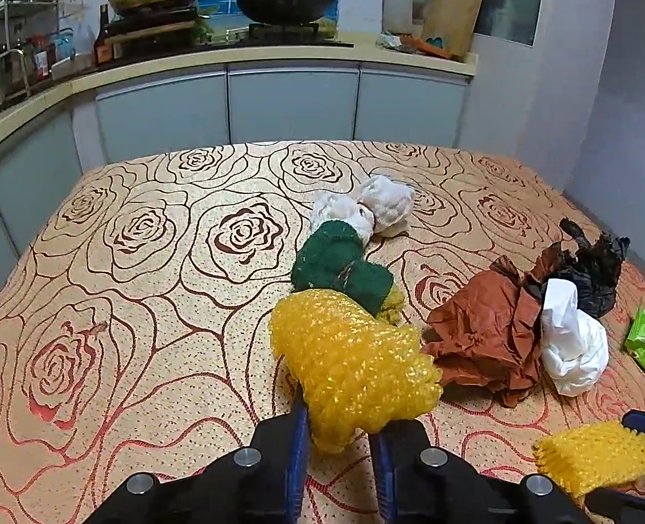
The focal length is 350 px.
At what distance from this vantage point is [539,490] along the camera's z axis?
5.3 cm

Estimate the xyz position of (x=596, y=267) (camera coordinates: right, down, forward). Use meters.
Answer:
(0.195, -0.004, 0.193)

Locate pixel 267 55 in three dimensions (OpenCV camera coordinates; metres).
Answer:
(-0.148, -0.549, 0.798)

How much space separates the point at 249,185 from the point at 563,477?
1.129 ft

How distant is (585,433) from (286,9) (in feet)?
3.83

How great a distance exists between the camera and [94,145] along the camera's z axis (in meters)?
0.79

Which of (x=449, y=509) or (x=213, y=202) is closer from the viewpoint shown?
(x=449, y=509)

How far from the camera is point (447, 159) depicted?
1.439ft

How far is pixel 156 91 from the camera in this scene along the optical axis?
76.2 cm

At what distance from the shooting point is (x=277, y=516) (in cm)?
5.7

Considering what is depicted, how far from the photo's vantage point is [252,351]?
0.18 meters

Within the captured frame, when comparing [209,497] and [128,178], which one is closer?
[209,497]

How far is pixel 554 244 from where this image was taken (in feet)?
0.69

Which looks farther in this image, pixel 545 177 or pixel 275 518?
pixel 545 177

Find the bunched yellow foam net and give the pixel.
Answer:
(353, 367)

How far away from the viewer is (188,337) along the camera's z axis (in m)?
0.19

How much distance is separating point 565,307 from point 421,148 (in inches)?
14.05
